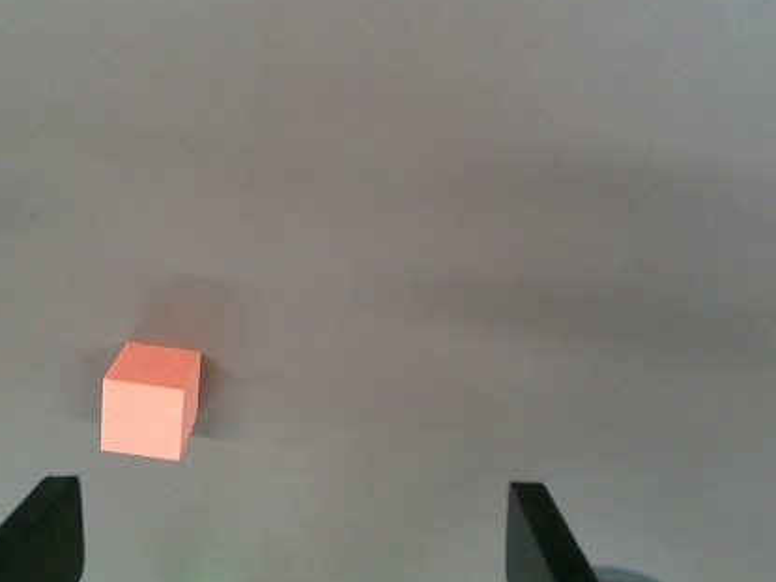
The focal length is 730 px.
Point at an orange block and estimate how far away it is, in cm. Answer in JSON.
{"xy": [150, 401], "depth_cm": 52.9}
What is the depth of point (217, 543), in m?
0.650
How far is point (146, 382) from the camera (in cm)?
53.1
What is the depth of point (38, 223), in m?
0.548
